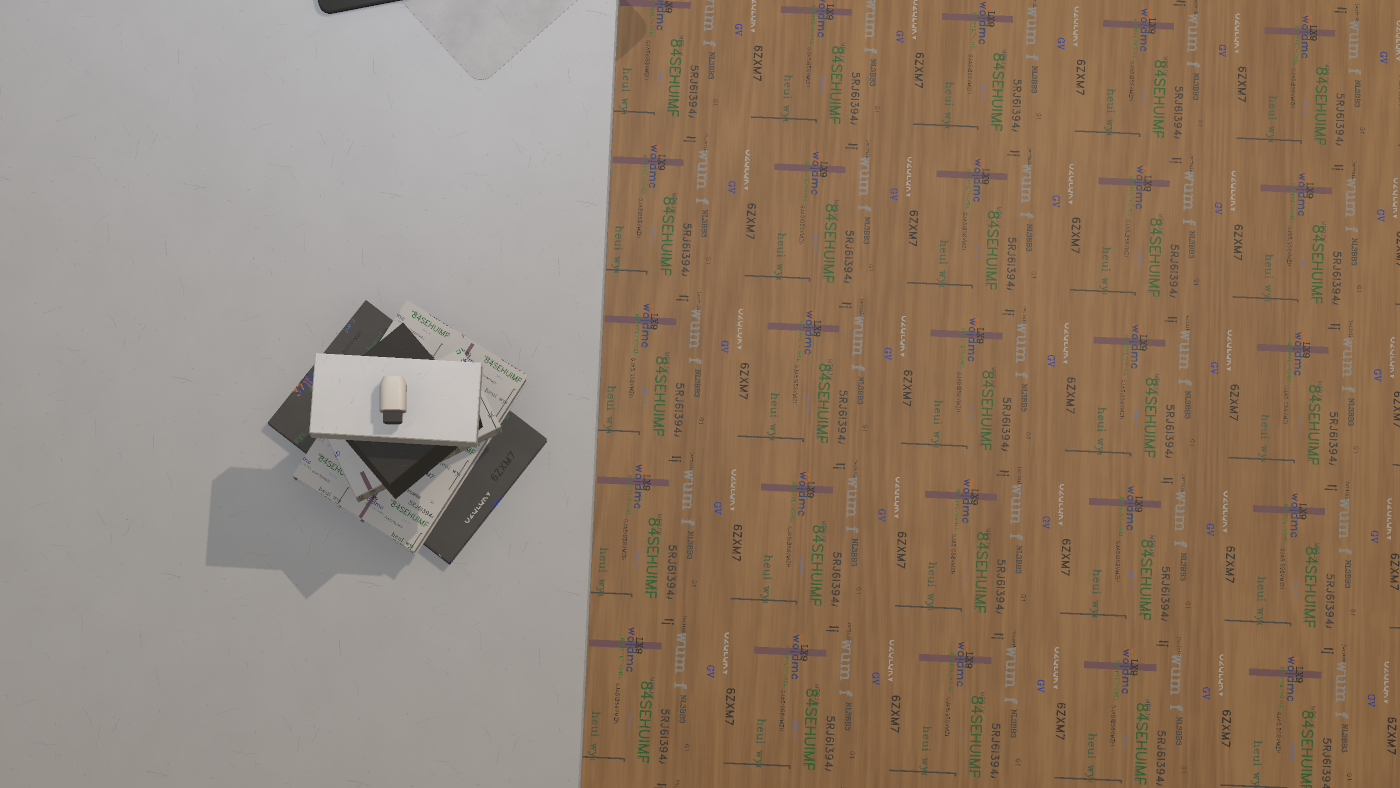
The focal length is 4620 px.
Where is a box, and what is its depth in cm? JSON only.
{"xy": [429, 400], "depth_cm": 399.0}
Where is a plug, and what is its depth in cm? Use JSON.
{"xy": [393, 399], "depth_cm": 396.9}
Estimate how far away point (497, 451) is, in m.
4.151
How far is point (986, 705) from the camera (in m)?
4.895
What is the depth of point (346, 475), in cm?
409.0
